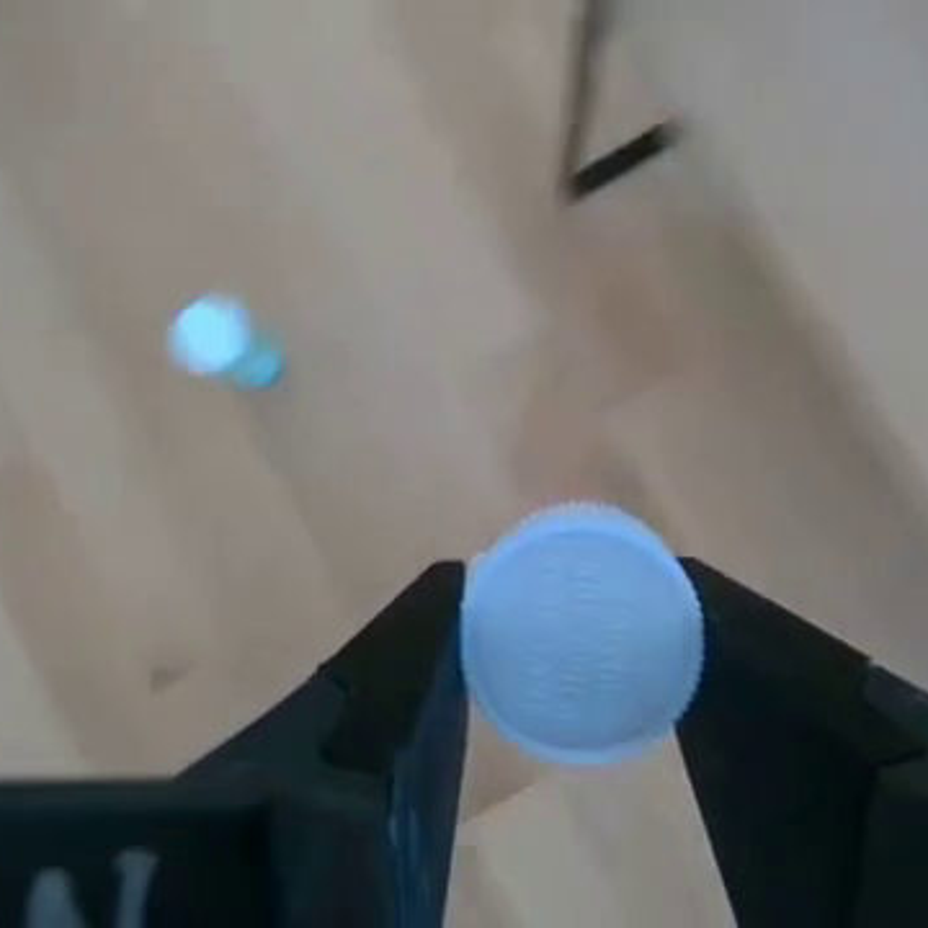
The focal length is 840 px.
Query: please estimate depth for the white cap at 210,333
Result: 324 millimetres or so.
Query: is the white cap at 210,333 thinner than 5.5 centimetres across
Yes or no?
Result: yes
